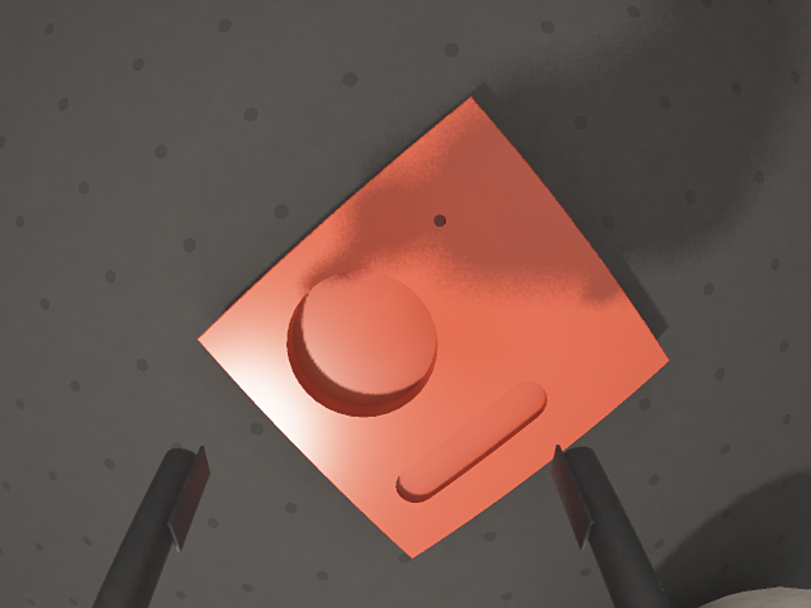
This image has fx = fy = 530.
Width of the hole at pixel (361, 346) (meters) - 0.054m
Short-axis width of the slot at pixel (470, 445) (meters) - 0.016m
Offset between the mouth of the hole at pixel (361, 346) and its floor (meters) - 0.011m
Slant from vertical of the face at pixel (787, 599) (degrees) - 19 degrees
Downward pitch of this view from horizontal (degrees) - 80 degrees
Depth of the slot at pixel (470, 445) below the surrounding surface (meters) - 0.004m
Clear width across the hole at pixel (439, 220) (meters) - 0.004m
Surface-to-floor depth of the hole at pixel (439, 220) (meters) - 0.003m
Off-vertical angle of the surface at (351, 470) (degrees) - 90 degrees
